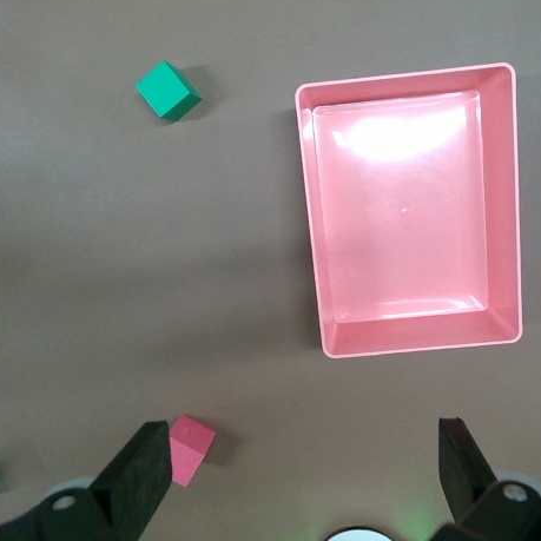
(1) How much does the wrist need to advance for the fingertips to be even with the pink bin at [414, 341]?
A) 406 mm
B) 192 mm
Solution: A) 406 mm
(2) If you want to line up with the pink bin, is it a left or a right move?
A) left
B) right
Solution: B) right
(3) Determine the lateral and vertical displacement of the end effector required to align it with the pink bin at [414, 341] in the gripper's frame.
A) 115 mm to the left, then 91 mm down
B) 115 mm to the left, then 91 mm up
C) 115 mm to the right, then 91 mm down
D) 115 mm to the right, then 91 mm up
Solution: C) 115 mm to the right, then 91 mm down
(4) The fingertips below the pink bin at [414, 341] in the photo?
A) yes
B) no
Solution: A) yes
